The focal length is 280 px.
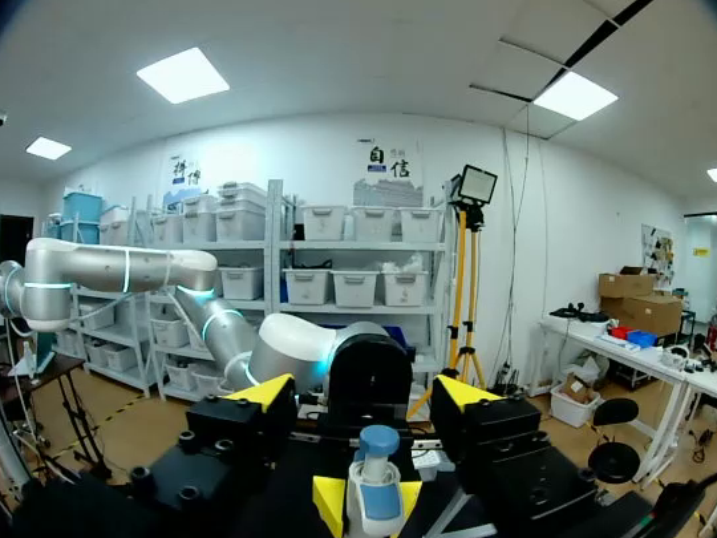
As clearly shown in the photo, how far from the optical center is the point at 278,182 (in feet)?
5.902

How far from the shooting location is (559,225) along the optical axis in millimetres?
2335

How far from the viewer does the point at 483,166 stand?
232.6cm

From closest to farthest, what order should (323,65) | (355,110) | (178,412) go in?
(323,65), (178,412), (355,110)

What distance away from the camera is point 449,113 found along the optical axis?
2232mm

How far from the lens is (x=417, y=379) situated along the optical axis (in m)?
2.238

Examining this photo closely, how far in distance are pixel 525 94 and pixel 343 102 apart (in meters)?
1.567

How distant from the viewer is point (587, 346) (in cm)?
145.5

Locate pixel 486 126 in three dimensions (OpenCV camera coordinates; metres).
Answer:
(1.256, -1.423, 2.316)

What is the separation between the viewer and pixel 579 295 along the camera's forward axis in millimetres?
2346

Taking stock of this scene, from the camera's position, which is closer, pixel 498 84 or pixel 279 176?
pixel 498 84

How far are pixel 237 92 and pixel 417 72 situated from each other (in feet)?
4.752

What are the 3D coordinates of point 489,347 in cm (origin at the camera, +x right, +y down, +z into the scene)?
(121.7, 72.3, 233.7)

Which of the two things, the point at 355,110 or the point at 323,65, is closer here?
the point at 323,65

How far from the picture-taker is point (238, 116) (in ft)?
7.353

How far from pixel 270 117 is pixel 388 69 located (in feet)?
4.135

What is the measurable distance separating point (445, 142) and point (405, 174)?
523 millimetres

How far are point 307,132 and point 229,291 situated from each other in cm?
155.6

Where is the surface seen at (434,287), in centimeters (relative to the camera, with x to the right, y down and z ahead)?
(61.2, 14.7, 219.0)

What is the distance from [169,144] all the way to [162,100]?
2.546 feet

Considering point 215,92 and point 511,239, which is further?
point 511,239

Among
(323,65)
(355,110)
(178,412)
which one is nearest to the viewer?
(323,65)

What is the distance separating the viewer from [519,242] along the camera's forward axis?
7.669 feet
